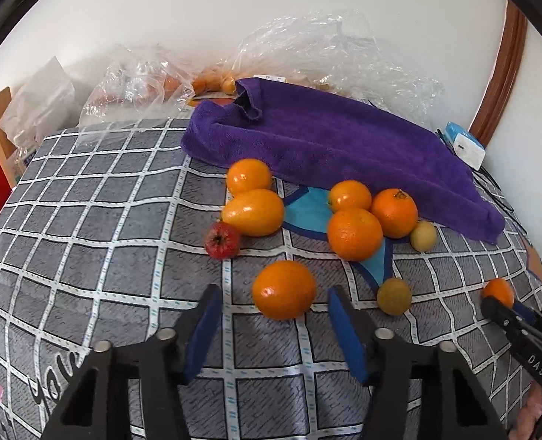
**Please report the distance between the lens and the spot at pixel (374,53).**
In camera coordinates, the spot at pixel (374,53) has a depth of 34.2cm.

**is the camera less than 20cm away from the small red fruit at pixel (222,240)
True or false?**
true

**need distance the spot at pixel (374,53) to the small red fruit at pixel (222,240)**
The distance from the spot at pixel (374,53) to the small red fruit at pixel (222,240) is 47.8cm.

